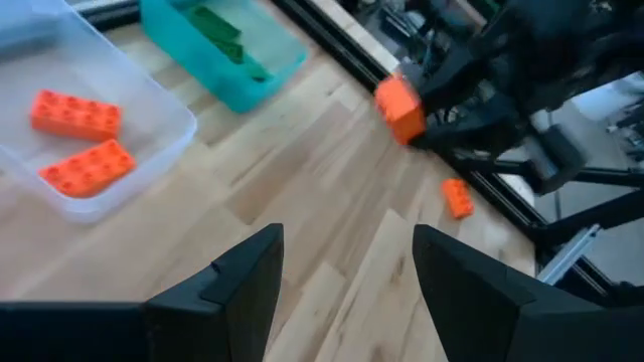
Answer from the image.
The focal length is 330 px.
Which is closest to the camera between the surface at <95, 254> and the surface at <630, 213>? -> surface at <95, 254>
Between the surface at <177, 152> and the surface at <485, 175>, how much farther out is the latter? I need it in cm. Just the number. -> 32.8
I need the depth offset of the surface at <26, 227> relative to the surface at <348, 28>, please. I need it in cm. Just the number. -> -41.5
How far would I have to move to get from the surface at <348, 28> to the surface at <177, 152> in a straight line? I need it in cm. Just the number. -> 50.2
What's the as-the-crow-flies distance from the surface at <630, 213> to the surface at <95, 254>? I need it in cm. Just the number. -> 74.5
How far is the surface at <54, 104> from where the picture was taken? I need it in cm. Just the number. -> 28.5
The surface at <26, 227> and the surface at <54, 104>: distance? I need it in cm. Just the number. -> 11.0
